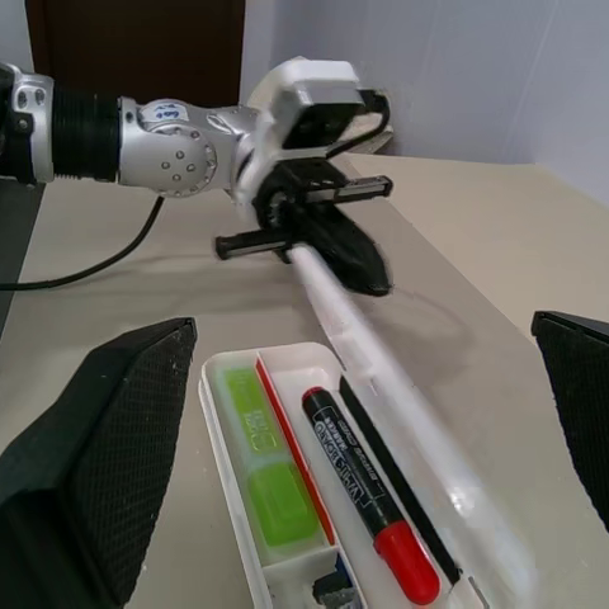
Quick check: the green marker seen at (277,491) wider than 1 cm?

yes

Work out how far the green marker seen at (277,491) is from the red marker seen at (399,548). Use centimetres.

The Euclidean distance from the green marker seen at (277,491) to the red marker seen at (399,548) measures 6.2 cm.

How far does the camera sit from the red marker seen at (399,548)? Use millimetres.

The range from the camera to the red marker seen at (399,548) is 222 mm.

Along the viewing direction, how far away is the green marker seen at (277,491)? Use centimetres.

The green marker seen at (277,491) lies at roughly 24.0 cm from the camera.

